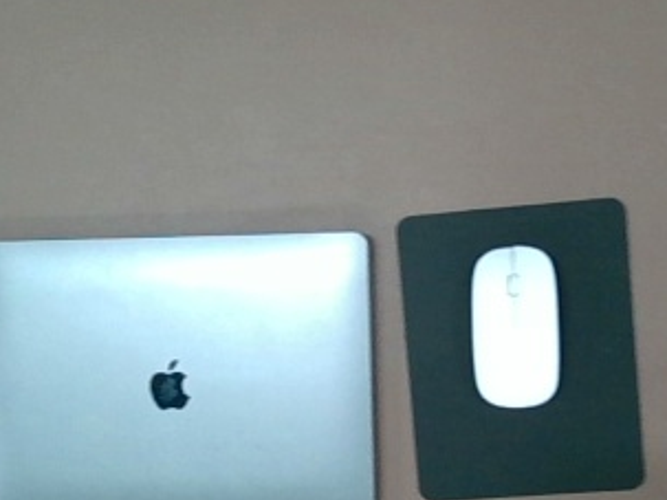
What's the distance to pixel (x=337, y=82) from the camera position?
Pixel (x=337, y=82) sits about 63.3 cm away.
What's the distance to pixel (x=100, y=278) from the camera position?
Pixel (x=100, y=278) sits about 66.2 cm away.
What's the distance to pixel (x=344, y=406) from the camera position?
Pixel (x=344, y=406) sits about 61.6 cm away.
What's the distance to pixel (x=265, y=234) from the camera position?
Pixel (x=265, y=234) sits about 64.0 cm away.
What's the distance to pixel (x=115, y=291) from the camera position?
Pixel (x=115, y=291) sits about 65.9 cm away.
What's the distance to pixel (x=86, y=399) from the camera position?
Pixel (x=86, y=399) sits about 66.2 cm away.
